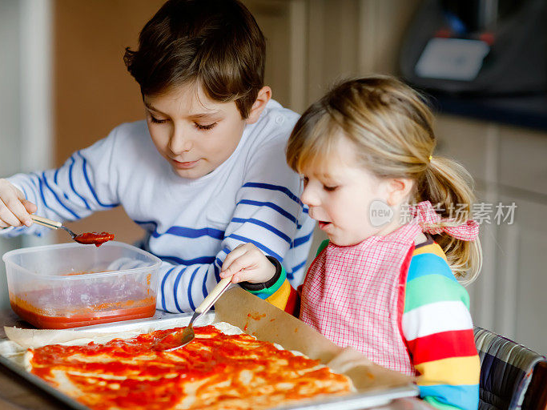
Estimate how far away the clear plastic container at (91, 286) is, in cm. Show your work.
Opposite edges: (8, 291), (159, 273)
Real size ≈ 17.6 cm
Size in pixels = √((159 - 8)² + (291 - 273)²) = 152 px
Focal length ≈ 1460 px
Depth = focal length · real size / size in pixels = 1460 · 17.6 / 152 = 169.1 cm
